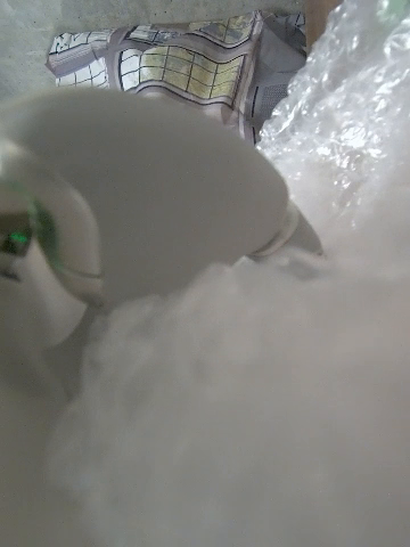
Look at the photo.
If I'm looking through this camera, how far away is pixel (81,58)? 88.6 cm
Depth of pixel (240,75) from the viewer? 78.8 cm
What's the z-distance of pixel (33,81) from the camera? 118.5 cm
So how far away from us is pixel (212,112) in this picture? 76.7 cm
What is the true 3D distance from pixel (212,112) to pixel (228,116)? 4.7 cm
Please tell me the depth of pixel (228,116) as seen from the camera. 76.9 cm
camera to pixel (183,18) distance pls 89.9 cm
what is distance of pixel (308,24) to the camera 79.2 cm
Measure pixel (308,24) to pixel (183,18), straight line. 41.0 cm
